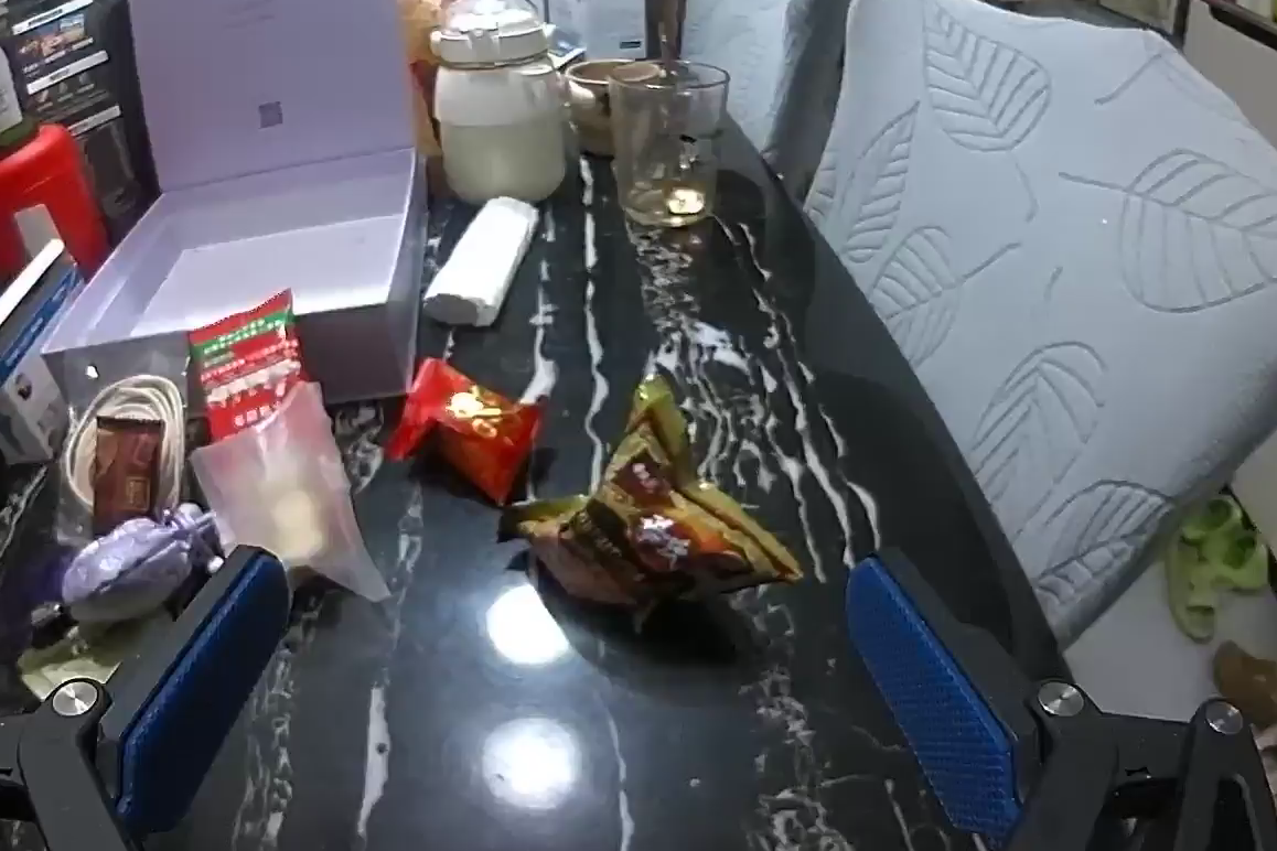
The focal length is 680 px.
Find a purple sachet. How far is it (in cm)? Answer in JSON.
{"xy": [126, 570], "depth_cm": 20.7}
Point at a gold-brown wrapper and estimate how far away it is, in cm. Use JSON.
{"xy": [650, 537], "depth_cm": 20.9}
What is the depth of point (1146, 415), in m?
0.227
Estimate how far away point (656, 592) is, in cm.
22.0
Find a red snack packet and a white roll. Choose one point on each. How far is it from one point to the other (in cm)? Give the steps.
Red snack packet: pixel (473, 427), depth: about 29.4 cm
White roll: pixel (479, 261), depth: about 42.4 cm
Offset in the image plane: about 9.1 cm
Depth offset = 42.4 - 29.4 = 13.0 cm
Total distance = sqrt(offset in the image plane^2 + depth offset^2) = sqrt(9.1^2 + 13.0^2) = 15.9 cm
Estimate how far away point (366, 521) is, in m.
0.288
